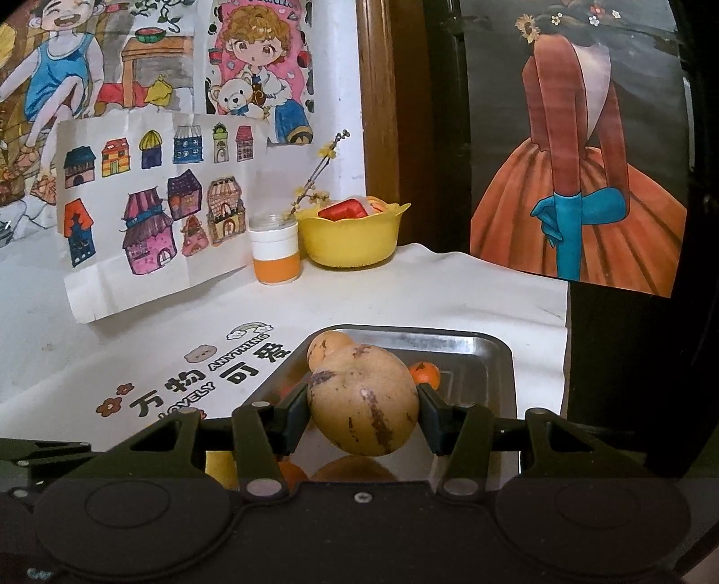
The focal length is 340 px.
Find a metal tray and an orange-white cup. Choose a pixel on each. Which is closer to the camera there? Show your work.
Metal tray: at (472, 361), depth ≈ 30.1 cm
Orange-white cup: at (273, 236), depth ≈ 49.5 cm
Depths: 30.1 < 49.5
Closer: metal tray
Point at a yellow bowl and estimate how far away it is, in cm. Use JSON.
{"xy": [363, 242], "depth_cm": 53.6}
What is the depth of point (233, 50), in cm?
39.6
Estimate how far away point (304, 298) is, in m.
0.48
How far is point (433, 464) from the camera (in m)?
0.20
